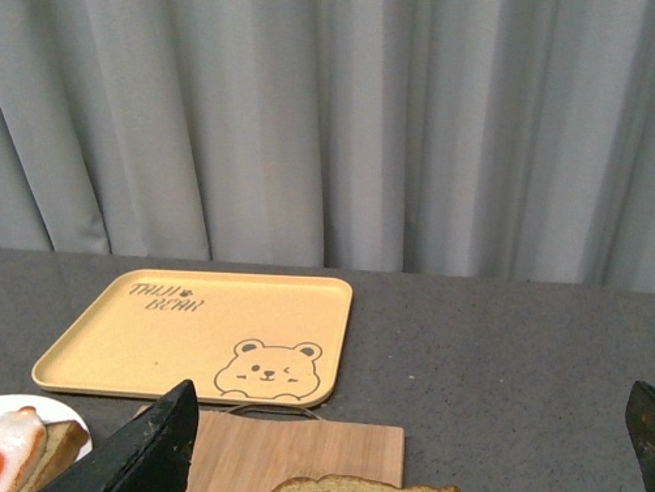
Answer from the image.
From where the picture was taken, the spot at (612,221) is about 26.1 inches away.
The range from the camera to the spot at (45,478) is 15.0 inches.
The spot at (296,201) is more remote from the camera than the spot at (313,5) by 3.8 inches.
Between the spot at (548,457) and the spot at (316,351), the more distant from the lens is the spot at (316,351).
